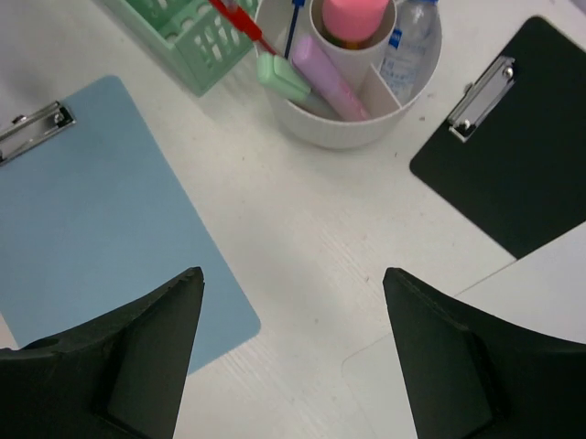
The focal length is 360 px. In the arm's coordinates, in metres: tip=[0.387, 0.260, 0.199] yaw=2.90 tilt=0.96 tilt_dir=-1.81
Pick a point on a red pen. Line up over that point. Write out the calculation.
Red pen: at (234, 14)
Where the gripper would land: (294, 271)
Error right in the image ~ -0.039 m
Error up in the image ~ 0.177 m
Image right, in the arm's axes = (cos(yaw), sin(yaw)) = (cos(2.90), sin(2.90)) = (-0.971, 0.239)
Image up, in the arm's axes = (-sin(yaw), cos(yaw)) = (-0.239, -0.971)
Move = error right * image right + error up * image up = -0.039 * (-0.971, 0.239) + 0.177 * (-0.239, -0.971) = (-0.004, -0.181) m
Target = tip + move = (0.387, 0.260) + (-0.004, -0.181) = (0.383, 0.079) m
Length of the move = sqrt((-0.004)**2 + (-0.181)**2) = 0.181 m
Already lined up (within 0.02 m)? 0.181 >= 0.02, so no
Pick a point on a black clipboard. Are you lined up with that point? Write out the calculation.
Black clipboard: at (505, 157)
Where the gripper would land: (294, 271)
Error right in the image ~ 0.216 m
Error up in the image ~ 0.114 m
Image right, in the arm's axes = (cos(yaw), sin(yaw)) = (cos(2.90), sin(2.90)) = (-0.971, 0.239)
Image up, in the arm's axes = (-sin(yaw), cos(yaw)) = (-0.239, -0.971)
Move = error right * image right + error up * image up = 0.216 * (-0.971, 0.239) + 0.114 * (-0.239, -0.971) = (-0.237, -0.059) m
Target = tip + move = (0.387, 0.260) + (-0.237, -0.059) = (0.150, 0.201) m
Length of the move = sqrt((-0.237)**2 + (-0.059)**2) = 0.244 m
Lined up (within 0.02 m)? 0.244 >= 0.02, so no
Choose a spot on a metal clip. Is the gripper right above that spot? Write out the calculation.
Metal clip: at (482, 96)
Where the gripper would land: (294, 271)
Error right in the image ~ 0.194 m
Error up in the image ~ 0.178 m
Image right, in the arm's axes = (cos(yaw), sin(yaw)) = (cos(2.90), sin(2.90)) = (-0.971, 0.239)
Image up, in the arm's axes = (-sin(yaw), cos(yaw)) = (-0.239, -0.971)
Move = error right * image right + error up * image up = 0.194 * (-0.971, 0.239) + 0.178 * (-0.239, -0.971) = (-0.231, -0.126) m
Target = tip + move = (0.387, 0.260) + (-0.231, -0.126) = (0.156, 0.134) m
Length of the move = sqrt((-0.231)**2 + (-0.126)**2) = 0.263 m
Lined up (within 0.02 m)? 0.263 >= 0.02, so no
